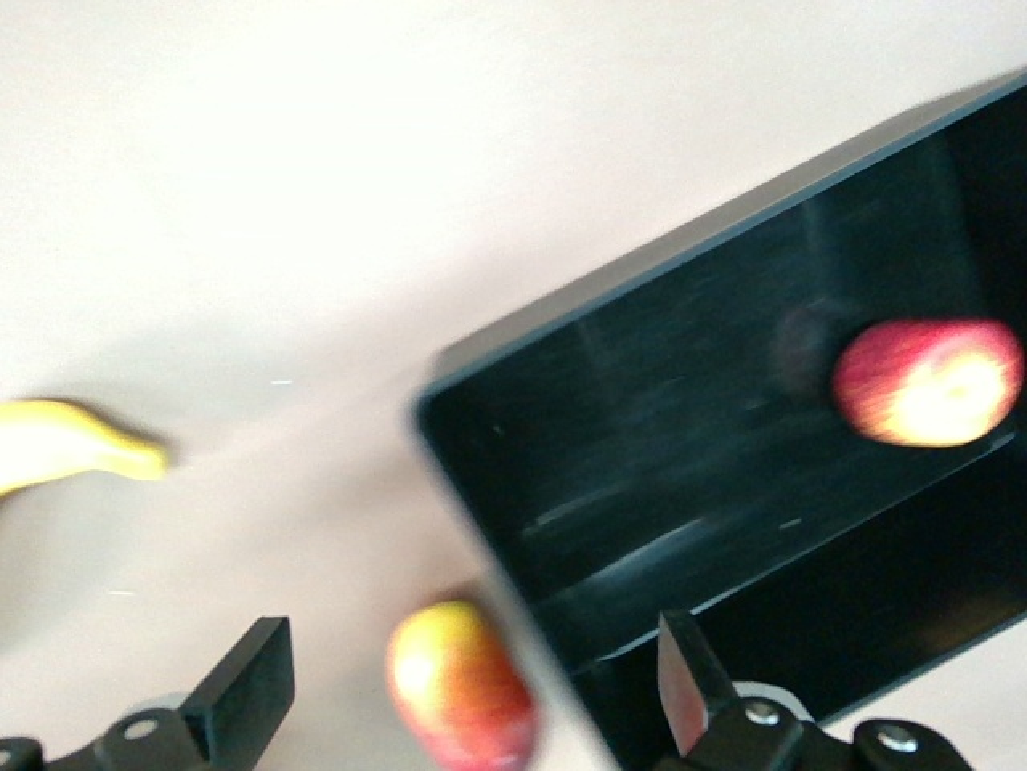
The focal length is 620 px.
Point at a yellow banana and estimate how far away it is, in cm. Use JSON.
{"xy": [52, 440], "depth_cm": 28.7}
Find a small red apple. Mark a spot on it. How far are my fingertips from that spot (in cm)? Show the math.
Where the fingertips would meet: at (479, 627), depth ≈ 16.4 cm
Small red apple: at (918, 384), depth ≈ 30.1 cm
Forward = object depth - fingertip depth = 30.1 - 16.4 = 13.7 cm
Right of the fingertips ≈ 20.5 cm
Down from the fingertips ≈ -6.6 cm
Distance = sqrt(forward^2 + right^2 + down^2) = sqrt(13.7^2 + 20.5^2 + (-6.6)^2) = 25.5 cm
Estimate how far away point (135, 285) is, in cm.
29.4
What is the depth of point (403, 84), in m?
0.291
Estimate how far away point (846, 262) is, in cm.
34.8
